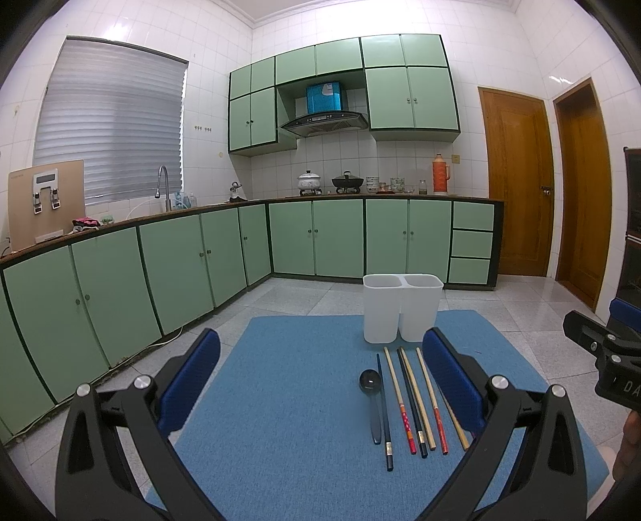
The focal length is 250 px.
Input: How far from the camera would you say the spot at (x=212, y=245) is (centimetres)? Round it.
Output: 163cm
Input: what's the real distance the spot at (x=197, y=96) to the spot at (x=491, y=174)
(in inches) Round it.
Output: 120in
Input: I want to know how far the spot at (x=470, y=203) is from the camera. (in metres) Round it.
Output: 1.65m
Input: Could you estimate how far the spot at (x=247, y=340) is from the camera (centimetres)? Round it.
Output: 49cm
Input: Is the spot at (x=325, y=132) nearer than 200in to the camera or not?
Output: yes
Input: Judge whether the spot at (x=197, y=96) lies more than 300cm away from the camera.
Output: no
